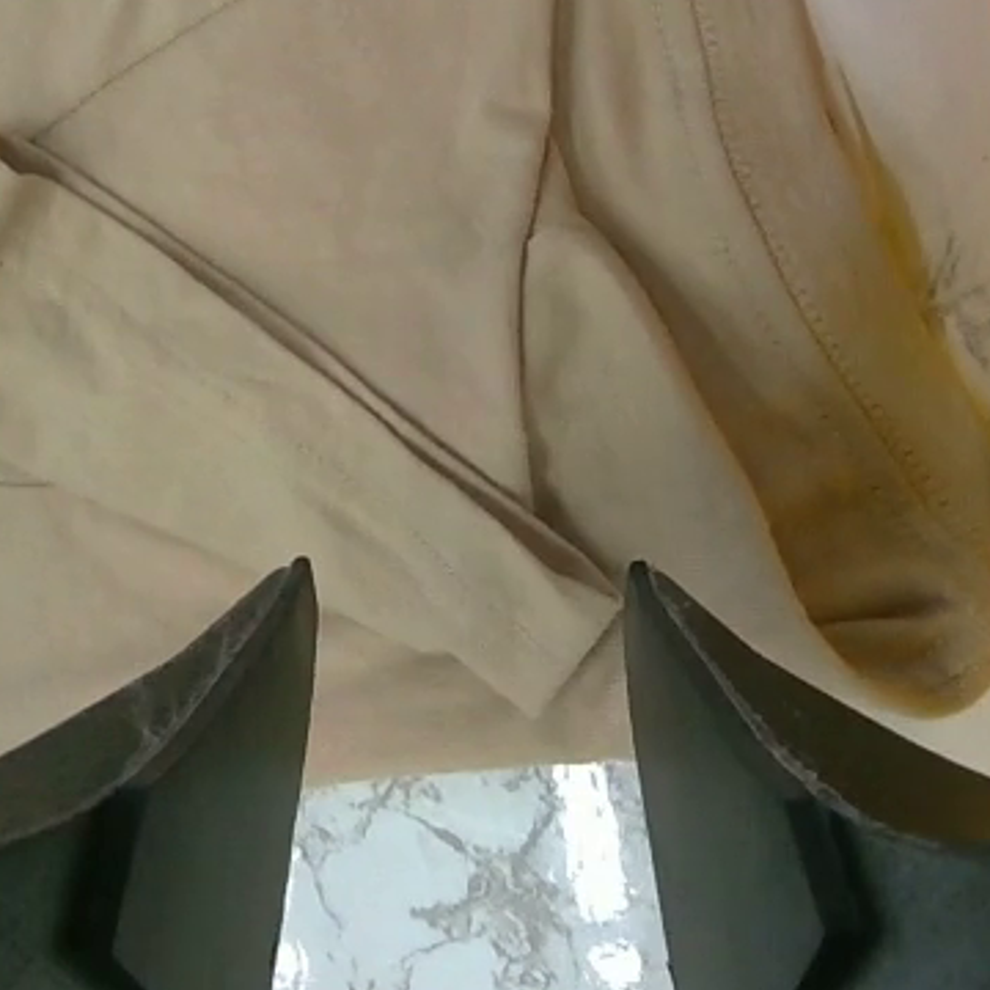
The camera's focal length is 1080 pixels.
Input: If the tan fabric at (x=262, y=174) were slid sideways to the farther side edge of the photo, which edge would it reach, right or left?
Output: right
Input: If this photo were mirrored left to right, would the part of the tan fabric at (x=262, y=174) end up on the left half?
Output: no
